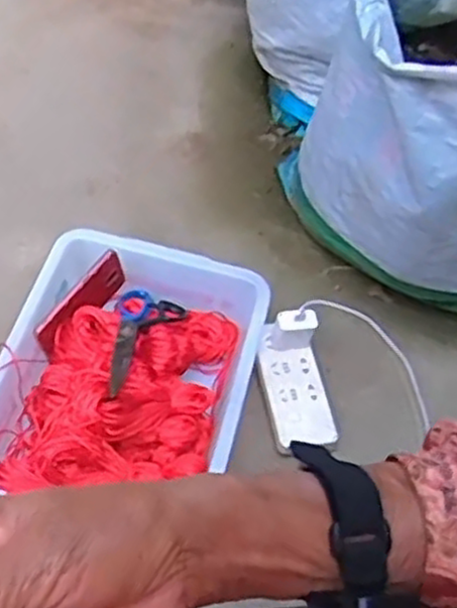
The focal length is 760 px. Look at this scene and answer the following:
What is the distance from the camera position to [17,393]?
94.4 cm

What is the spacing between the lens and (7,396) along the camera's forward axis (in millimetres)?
934

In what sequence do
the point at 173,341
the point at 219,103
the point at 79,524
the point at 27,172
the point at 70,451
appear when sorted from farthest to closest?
the point at 219,103, the point at 27,172, the point at 173,341, the point at 70,451, the point at 79,524

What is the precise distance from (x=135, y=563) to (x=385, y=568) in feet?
0.40

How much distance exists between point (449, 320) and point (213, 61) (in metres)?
0.67

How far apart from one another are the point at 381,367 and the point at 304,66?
0.57 meters

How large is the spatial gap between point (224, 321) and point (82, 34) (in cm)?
76.3

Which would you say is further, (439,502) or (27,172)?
(27,172)

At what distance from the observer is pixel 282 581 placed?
0.31 meters

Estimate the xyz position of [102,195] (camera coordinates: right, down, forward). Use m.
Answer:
(-0.211, -0.176, 1.268)

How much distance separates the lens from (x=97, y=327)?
0.99 m

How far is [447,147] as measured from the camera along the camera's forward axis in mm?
918

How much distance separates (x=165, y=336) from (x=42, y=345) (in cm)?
17.3

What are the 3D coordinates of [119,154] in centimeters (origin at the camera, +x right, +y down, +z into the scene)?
(-18.7, -24.8, 130.4)

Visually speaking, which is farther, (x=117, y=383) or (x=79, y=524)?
(x=117, y=383)

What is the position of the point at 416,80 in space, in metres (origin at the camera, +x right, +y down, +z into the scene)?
(0.206, -0.245, 0.897)

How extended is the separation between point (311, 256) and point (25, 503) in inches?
39.08

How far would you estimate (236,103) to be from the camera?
1404mm

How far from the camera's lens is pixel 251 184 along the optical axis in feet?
4.33

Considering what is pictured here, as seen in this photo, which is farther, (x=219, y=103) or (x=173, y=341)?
(x=219, y=103)

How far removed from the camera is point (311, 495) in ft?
1.04

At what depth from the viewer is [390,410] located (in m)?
1.04

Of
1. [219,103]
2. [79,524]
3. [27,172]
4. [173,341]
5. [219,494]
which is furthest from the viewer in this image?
[219,103]
